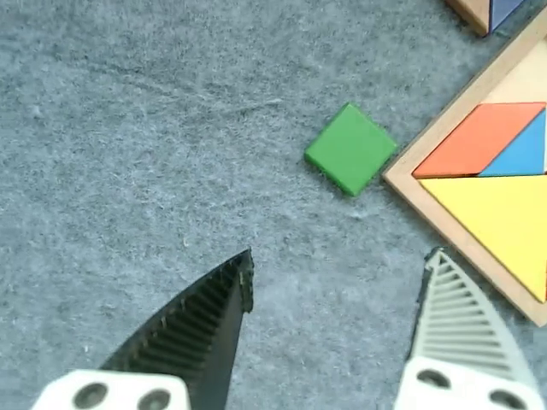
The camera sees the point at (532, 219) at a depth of 7.9 inches.
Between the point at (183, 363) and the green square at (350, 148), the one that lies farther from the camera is the green square at (350, 148).
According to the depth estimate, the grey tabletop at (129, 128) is 8.2 inches from the camera.
